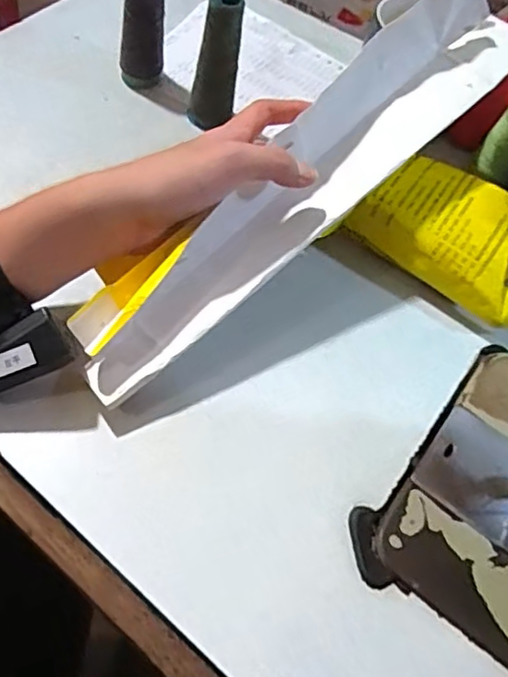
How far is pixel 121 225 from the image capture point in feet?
1.078

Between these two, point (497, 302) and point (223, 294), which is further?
point (497, 302)

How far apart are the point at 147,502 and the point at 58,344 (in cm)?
10.2

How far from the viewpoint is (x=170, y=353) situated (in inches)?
13.84

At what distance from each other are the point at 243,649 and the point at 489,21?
0.418 meters

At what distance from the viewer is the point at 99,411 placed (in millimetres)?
355

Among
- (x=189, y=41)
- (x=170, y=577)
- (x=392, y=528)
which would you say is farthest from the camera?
(x=189, y=41)

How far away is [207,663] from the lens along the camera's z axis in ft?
1.019

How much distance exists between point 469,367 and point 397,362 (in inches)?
1.87

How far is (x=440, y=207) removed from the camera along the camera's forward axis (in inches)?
17.16

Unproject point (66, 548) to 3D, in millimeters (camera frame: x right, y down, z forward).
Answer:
(-104, 114, 331)

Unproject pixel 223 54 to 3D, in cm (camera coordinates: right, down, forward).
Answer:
(-2.5, -22.3, 46.2)

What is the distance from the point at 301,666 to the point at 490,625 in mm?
102

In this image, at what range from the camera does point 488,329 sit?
44.7 cm

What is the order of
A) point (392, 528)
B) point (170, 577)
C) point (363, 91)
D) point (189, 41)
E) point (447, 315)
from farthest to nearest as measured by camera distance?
point (189, 41), point (447, 315), point (363, 91), point (392, 528), point (170, 577)

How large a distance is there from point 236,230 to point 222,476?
149 mm

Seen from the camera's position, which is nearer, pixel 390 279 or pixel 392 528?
pixel 392 528

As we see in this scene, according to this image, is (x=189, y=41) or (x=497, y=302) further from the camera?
(x=189, y=41)

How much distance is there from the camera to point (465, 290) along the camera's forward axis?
17.06 inches

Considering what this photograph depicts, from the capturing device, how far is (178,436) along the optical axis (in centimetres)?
36.2

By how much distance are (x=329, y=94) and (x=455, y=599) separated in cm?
29.2

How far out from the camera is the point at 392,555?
353 millimetres

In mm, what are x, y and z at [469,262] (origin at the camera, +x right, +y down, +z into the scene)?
(139, -53, 428)
